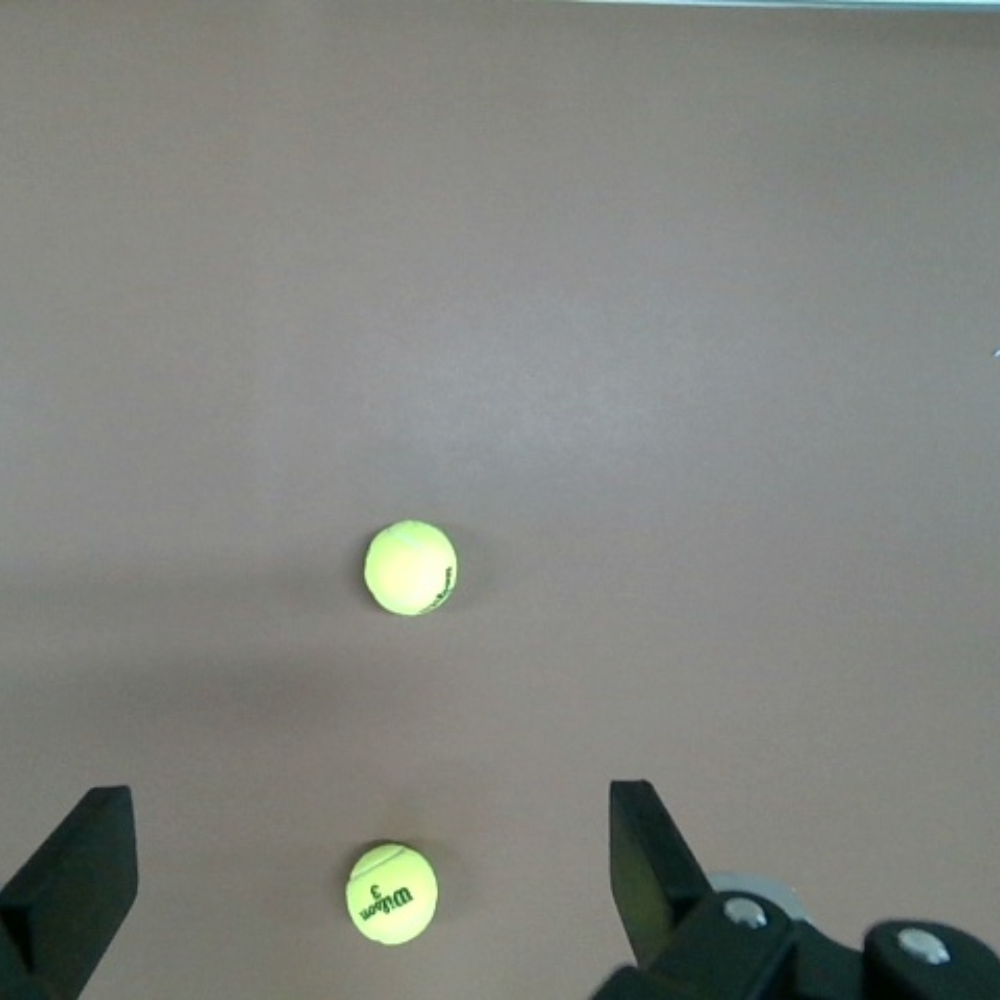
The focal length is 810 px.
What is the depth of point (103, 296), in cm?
60.2
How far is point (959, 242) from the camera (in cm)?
62.1
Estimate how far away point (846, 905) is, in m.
0.647
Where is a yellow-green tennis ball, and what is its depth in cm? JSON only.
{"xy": [390, 886], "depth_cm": 57.7}
